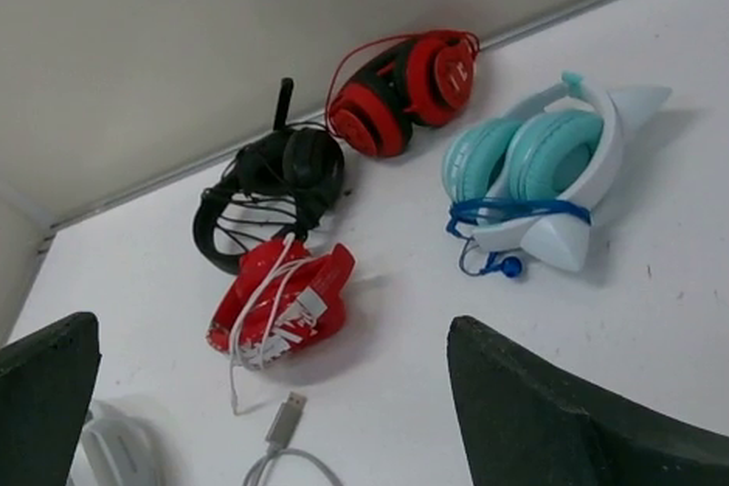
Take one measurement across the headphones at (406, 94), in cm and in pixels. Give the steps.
Physical size ≈ 15.2 cm
Endpoints: (326, 105), (472, 85)
Size in pixels = √((472 − 326)² + (105 − 85)²) = 147 px
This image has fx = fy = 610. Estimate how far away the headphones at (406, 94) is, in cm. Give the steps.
Depth = focal length × physical size ÷ size in pixels = 610 × 15.2 ÷ 147 = 63.1 cm
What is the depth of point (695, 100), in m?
0.49
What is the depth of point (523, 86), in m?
0.61
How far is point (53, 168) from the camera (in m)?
1.00
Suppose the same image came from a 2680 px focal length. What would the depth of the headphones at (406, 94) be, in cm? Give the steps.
Depth = focal length × physical size ÷ size in pixels = 2680 × 15.2 ÷ 147 = 277.1 cm
